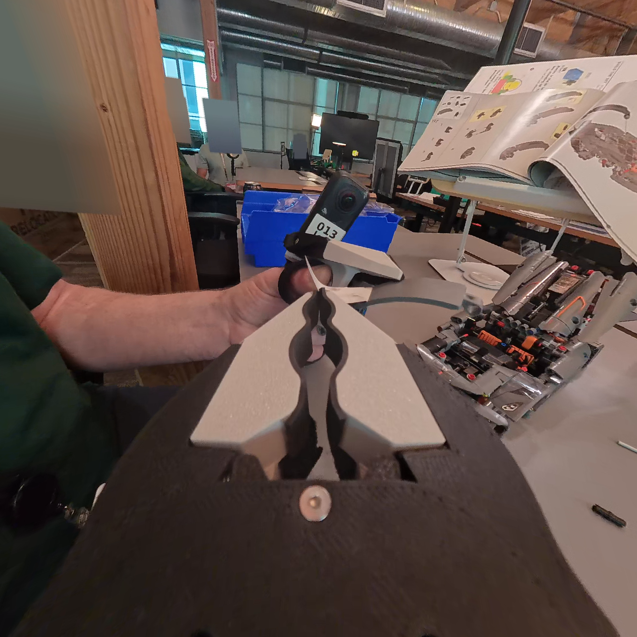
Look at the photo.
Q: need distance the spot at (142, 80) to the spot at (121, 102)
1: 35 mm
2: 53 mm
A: 2
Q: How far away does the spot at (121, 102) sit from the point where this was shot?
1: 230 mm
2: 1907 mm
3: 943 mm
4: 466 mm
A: 4
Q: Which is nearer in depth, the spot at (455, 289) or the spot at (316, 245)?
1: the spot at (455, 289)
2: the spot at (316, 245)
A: 1
